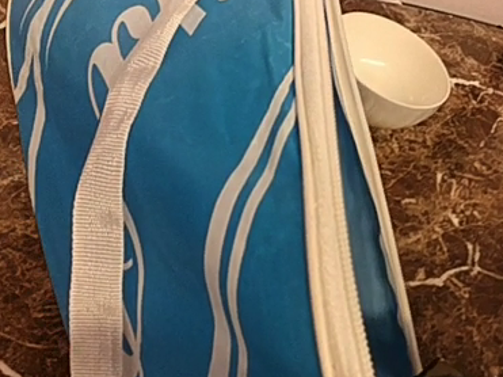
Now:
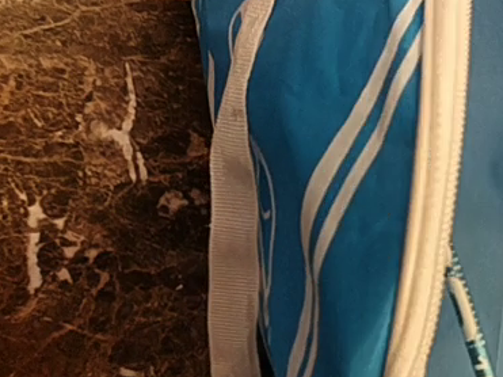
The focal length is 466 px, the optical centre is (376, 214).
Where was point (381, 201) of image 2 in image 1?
moved
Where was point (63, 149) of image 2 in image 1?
hidden
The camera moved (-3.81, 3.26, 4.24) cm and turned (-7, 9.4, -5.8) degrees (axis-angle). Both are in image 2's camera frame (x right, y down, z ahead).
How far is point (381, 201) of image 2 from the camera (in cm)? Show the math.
In image 1: it moved, so can't triangulate
Depth ≈ 9.6 cm
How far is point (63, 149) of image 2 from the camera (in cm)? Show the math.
In image 1: hidden, so can't triangulate
Depth ≈ 17.9 cm
